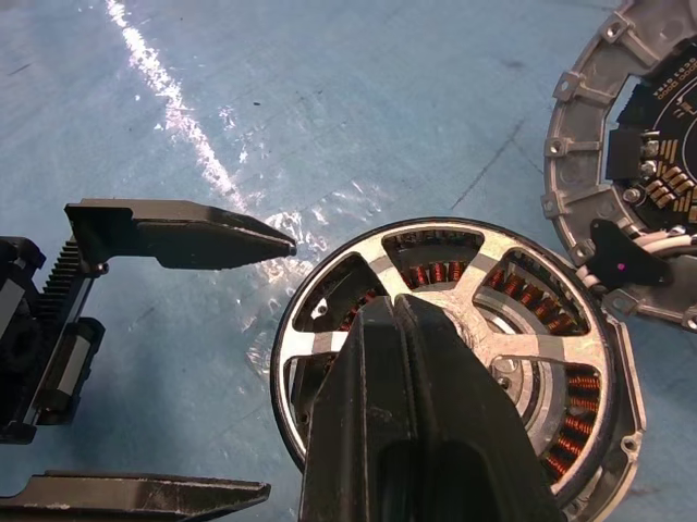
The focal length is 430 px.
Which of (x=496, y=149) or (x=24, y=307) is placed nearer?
(x=24, y=307)

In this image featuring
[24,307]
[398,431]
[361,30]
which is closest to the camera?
[398,431]

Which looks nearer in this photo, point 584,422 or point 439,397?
point 439,397

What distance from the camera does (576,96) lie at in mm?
126

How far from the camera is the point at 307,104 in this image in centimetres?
25.7

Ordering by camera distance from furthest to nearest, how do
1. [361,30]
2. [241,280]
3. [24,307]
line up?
[361,30] > [241,280] > [24,307]

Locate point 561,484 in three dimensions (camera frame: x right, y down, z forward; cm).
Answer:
(5.3, 5.4, 10.3)

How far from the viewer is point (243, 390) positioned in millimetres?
174

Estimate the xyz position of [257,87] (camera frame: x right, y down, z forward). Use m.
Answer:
(-0.054, -0.113, 0.275)

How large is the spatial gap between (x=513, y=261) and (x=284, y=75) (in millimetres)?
211

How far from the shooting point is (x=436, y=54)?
0.848ft

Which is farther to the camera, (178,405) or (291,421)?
(178,405)

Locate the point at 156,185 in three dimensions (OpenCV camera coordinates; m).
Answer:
(-0.107, -0.044, 0.246)

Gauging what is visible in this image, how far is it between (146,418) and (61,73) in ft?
1.007

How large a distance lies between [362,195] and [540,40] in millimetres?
145

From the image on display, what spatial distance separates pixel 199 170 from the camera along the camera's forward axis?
0.245 meters

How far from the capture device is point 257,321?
7.43 inches

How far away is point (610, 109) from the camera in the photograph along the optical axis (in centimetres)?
12.1

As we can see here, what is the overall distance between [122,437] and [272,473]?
0.065 m

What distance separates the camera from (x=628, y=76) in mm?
116

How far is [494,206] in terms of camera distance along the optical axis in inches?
7.69

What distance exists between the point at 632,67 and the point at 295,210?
0.148 metres

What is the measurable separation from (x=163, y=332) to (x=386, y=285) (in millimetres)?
120
